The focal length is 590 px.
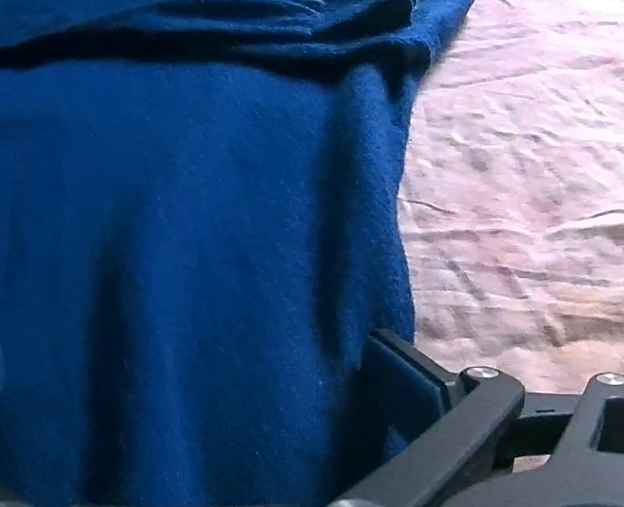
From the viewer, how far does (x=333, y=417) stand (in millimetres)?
140

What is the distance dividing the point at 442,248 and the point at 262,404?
81 millimetres

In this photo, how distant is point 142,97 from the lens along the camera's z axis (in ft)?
0.781

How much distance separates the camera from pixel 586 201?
0.208 m

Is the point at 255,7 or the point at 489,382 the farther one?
the point at 255,7

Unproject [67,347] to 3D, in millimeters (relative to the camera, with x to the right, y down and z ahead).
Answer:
(-63, 26, 145)

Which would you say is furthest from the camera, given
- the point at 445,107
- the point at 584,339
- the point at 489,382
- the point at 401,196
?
the point at 445,107

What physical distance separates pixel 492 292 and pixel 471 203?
0.041 metres

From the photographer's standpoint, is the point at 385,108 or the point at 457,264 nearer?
the point at 457,264

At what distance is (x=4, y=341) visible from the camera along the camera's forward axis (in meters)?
0.144

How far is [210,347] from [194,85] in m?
0.140

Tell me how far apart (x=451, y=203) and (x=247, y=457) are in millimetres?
116

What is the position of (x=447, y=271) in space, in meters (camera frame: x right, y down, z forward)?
(0.042, 0.006, 0.182)

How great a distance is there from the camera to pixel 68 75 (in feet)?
0.826

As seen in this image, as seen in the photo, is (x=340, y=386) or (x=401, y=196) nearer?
(x=340, y=386)

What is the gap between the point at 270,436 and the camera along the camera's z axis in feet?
0.443

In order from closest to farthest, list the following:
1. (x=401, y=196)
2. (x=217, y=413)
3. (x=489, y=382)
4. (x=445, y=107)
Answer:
(x=489, y=382) → (x=217, y=413) → (x=401, y=196) → (x=445, y=107)

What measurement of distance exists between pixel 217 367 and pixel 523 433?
0.260 feet

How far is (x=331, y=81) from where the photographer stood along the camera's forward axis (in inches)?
10.05

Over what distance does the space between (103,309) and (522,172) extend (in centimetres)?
15.9

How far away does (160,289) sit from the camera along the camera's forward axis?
0.524ft

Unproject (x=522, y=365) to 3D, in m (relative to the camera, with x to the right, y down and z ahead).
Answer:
(0.059, 0.031, 0.156)

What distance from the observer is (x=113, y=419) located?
0.131 metres
